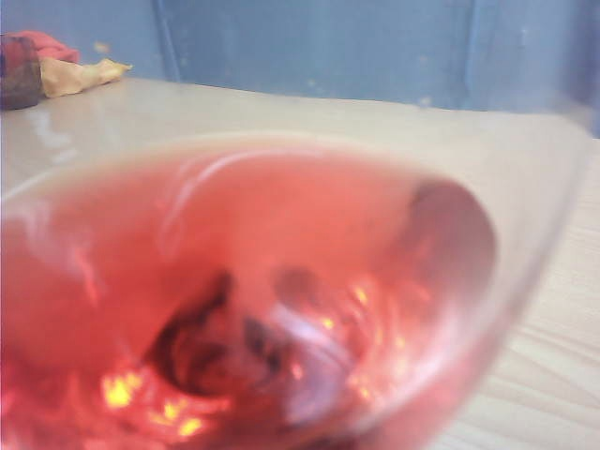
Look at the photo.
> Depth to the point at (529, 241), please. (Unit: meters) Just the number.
0.275
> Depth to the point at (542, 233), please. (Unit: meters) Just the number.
0.288
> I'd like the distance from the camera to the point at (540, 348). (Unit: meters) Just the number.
0.203
